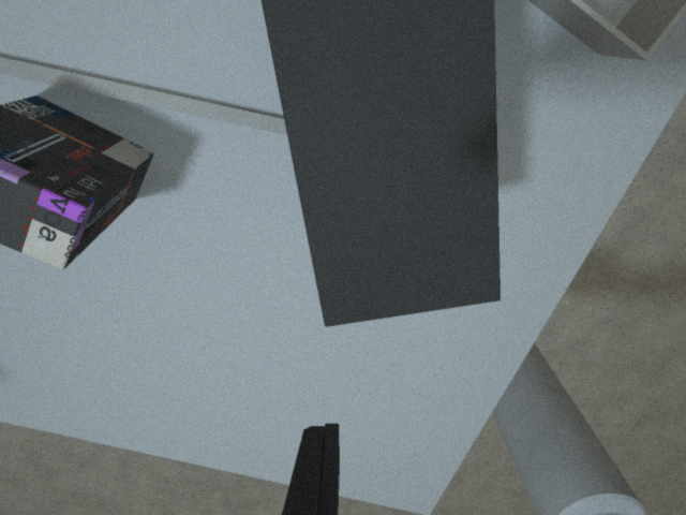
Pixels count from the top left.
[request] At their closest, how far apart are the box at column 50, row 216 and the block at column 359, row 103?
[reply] 97 millimetres
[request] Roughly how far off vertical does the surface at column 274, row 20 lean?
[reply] 90 deg
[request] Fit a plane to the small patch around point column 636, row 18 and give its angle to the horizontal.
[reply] 90 deg
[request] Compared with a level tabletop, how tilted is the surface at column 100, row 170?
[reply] 90 deg
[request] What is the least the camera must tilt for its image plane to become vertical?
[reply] 65 deg
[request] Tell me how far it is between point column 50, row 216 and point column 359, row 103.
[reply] 147 millimetres
